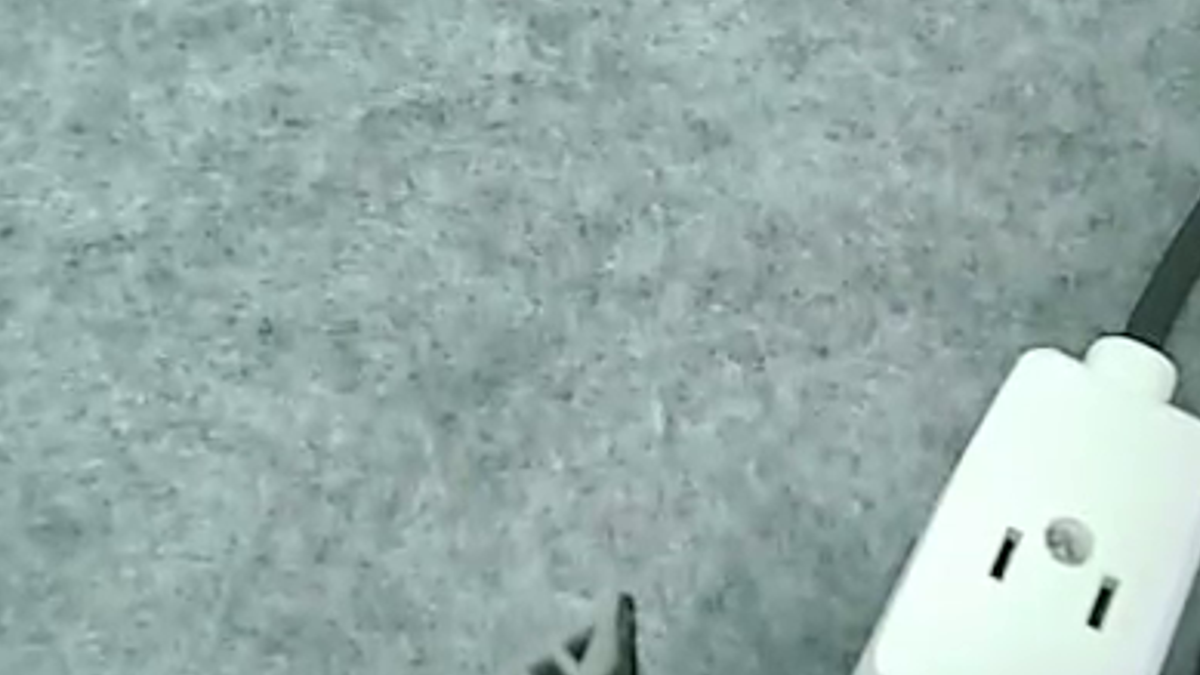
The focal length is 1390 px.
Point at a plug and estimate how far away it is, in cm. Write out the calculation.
Position in the image: (1013, 664)
Edges: (938, 503), (1178, 623)
Apparent span = √((1178 - 938)² + (623 - 503)²) = 268 px
Actual span ≈ 2.9 cm
Depth = focal length × actual span / apparent span = 1390 × 2.9 / 268 = 15.0 cm
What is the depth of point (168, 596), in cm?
16.9
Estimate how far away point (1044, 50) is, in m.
0.203
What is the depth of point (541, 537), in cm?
17.4
